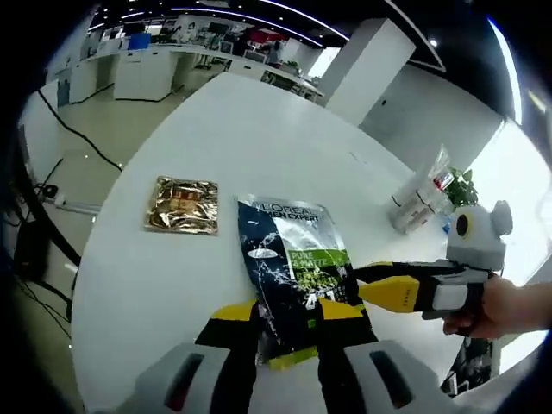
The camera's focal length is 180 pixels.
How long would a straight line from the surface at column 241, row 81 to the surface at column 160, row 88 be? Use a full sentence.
In the real scene, the surface at column 241, row 81 and the surface at column 160, row 88 are separated by 73 inches, point to point.
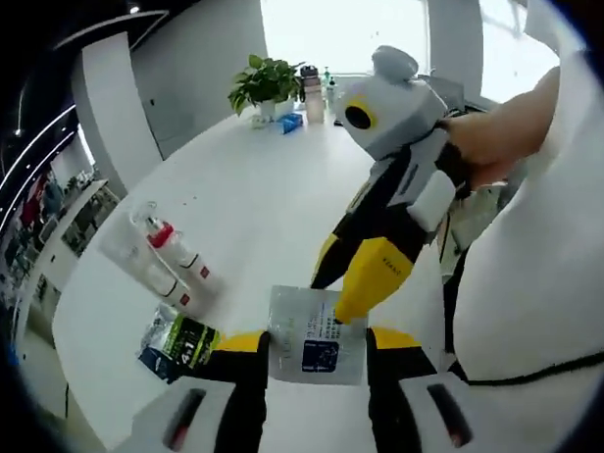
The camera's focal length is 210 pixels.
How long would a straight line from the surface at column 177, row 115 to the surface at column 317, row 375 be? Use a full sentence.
In the real scene, the surface at column 177, row 115 and the surface at column 317, row 375 are separated by 130 inches, point to point.
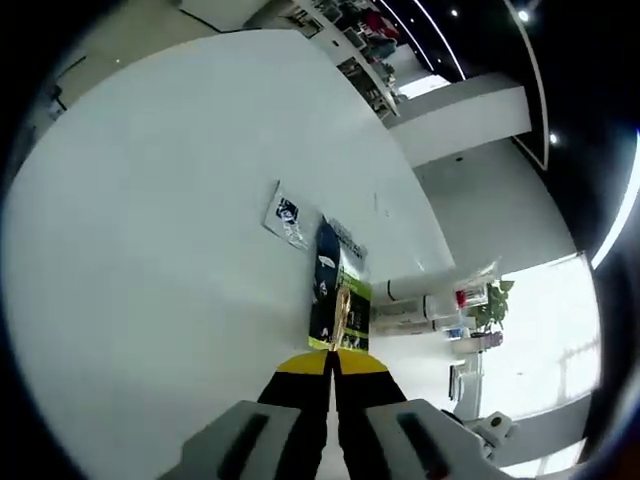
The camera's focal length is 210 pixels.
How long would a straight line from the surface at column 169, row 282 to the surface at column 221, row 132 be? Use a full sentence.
In the real scene, the surface at column 169, row 282 and the surface at column 221, row 132 are separated by 6 inches, point to point.
